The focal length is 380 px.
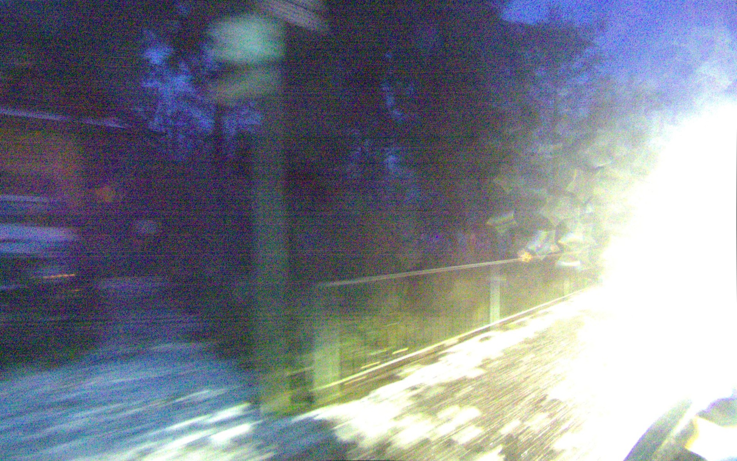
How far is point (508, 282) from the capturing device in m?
5.56

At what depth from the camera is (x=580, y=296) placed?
25.4ft

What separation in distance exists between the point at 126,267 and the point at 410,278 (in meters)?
6.41

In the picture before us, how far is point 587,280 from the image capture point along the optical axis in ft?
27.6

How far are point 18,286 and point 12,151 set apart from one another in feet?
27.2

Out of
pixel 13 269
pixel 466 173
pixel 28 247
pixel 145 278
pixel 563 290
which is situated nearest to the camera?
pixel 13 269

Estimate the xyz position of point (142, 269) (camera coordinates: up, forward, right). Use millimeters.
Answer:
(-931, 8463, -4911)

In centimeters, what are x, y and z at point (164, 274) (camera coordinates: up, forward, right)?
(-104, 862, -451)

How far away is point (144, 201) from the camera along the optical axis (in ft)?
33.2

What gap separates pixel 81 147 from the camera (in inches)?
424

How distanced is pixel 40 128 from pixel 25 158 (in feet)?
2.74

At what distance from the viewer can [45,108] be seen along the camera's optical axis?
24.2 ft

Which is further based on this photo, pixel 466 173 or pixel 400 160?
pixel 466 173

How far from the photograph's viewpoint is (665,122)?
154ft

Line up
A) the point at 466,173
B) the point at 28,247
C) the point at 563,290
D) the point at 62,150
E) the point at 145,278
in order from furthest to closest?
the point at 62,150 > the point at 145,278 > the point at 563,290 > the point at 466,173 > the point at 28,247

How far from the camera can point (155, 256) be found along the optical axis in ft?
28.3

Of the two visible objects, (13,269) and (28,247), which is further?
(28,247)

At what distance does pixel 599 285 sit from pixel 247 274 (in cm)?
876

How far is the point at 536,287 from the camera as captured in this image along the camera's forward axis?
6.24m

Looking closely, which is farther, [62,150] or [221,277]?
[62,150]

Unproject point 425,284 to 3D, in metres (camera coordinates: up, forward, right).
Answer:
(-1.39, 9.36, 1.52)

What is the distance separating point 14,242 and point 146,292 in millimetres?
3000

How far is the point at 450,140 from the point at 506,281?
212 centimetres
